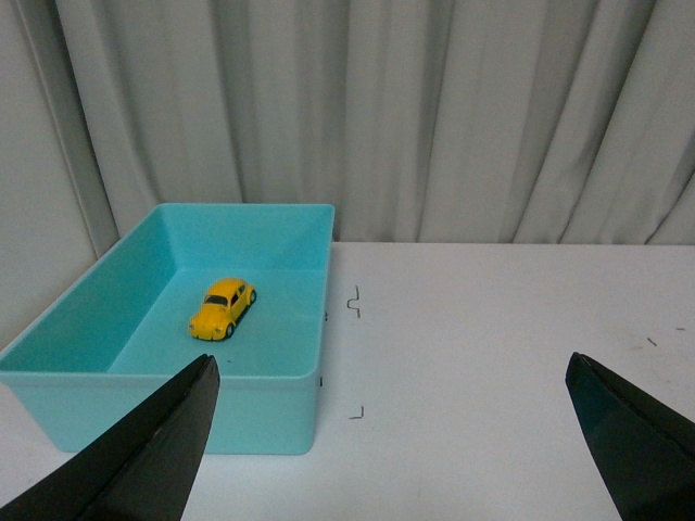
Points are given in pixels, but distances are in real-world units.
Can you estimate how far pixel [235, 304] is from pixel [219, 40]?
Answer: Around 317 millimetres.
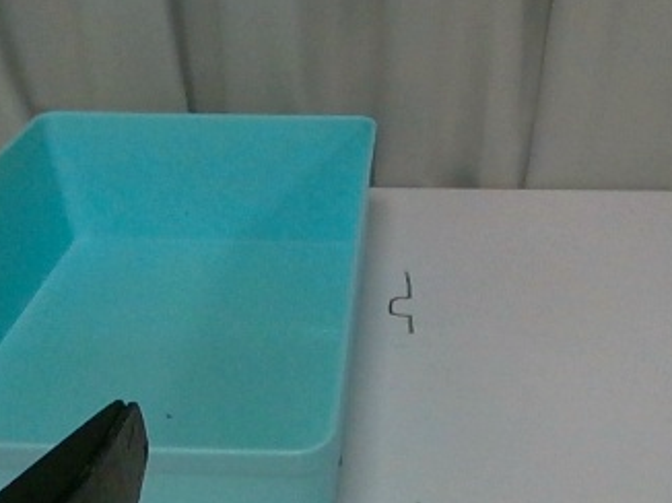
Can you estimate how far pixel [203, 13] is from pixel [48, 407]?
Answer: Around 291 millimetres.
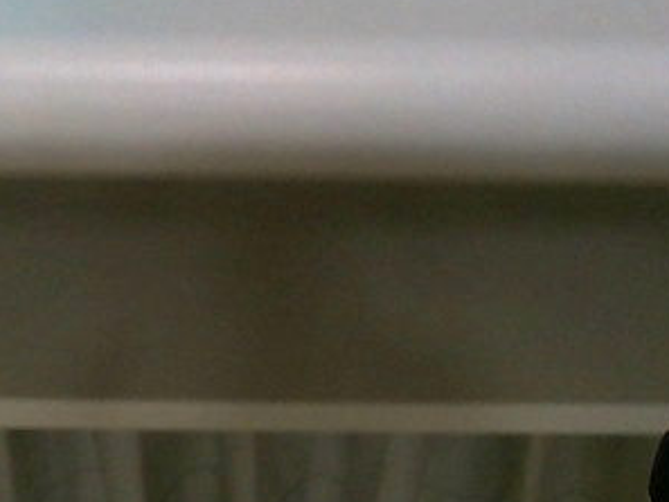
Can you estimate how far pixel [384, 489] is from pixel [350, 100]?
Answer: Around 695 millimetres.
